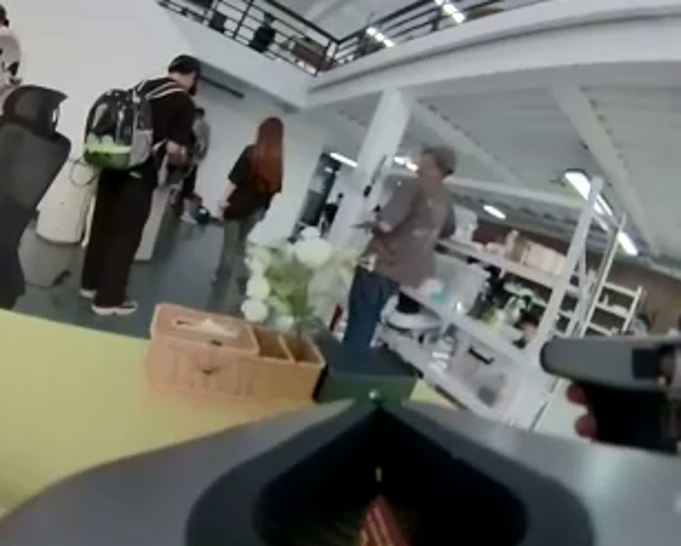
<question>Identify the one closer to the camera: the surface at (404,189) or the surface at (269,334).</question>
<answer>the surface at (269,334)</answer>
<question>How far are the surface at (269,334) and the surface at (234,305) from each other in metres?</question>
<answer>2.31 metres</answer>
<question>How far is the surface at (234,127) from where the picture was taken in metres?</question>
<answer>5.01 metres</answer>
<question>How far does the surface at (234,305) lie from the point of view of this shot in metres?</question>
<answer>2.86 metres</answer>
